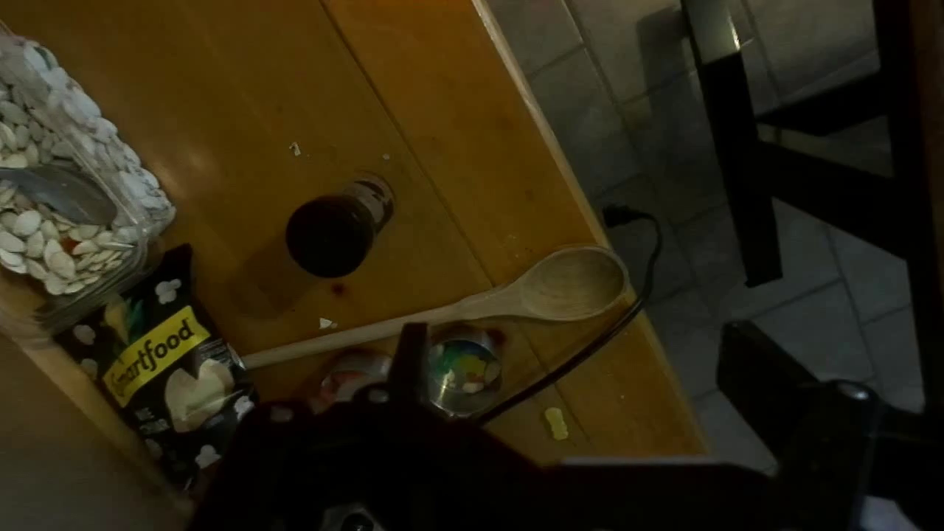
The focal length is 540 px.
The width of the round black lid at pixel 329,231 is 43 millimeters.
